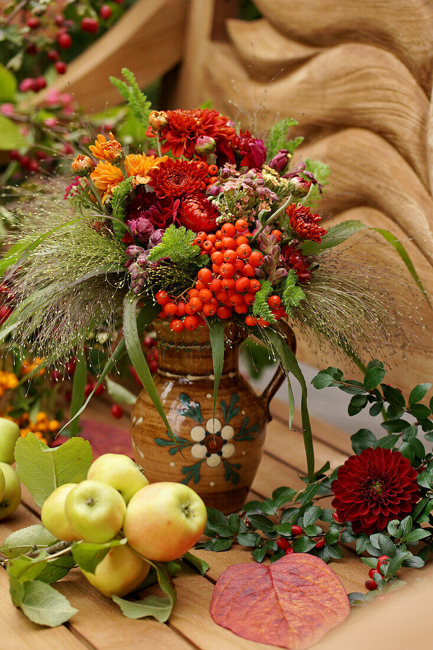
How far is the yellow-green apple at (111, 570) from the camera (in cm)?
159.4
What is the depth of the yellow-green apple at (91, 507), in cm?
156.4
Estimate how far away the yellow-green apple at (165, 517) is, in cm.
157.8
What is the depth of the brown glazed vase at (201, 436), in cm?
174.3
